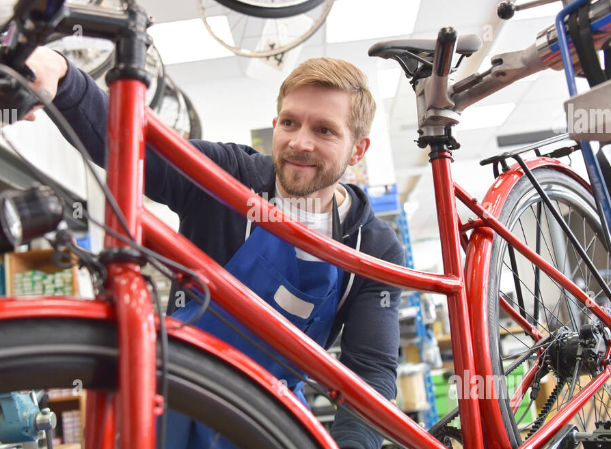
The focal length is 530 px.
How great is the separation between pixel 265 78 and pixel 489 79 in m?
2.81

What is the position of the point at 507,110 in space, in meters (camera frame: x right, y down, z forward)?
(2.30, -1.30, 6.18)

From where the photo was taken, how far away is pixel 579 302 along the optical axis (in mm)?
1244

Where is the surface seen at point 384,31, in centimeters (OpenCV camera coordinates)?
(64, -157, 438)

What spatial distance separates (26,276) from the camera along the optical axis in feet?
11.3

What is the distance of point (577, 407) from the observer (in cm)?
101

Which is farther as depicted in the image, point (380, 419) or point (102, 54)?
point (102, 54)

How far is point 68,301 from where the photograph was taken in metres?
0.46

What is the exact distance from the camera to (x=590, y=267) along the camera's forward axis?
1280 millimetres

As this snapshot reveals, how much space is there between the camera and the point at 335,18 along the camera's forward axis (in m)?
4.12

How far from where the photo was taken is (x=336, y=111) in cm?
103

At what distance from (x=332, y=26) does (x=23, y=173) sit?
8.33 ft

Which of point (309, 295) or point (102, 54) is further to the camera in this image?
point (102, 54)

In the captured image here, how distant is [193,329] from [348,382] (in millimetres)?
232

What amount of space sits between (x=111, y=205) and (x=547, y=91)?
605 centimetres

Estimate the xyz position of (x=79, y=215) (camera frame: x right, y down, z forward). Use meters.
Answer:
(-0.22, -0.01, 0.51)

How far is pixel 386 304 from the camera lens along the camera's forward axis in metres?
1.03

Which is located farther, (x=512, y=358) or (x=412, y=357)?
(x=412, y=357)

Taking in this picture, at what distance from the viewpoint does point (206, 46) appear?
4.28 m

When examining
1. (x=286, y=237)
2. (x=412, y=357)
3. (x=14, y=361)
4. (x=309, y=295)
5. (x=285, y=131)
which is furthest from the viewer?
(x=412, y=357)

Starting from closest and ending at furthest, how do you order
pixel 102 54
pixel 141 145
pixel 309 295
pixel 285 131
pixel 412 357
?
pixel 141 145 → pixel 309 295 → pixel 285 131 → pixel 102 54 → pixel 412 357

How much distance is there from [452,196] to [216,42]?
374cm

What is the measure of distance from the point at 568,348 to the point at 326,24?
11.7ft
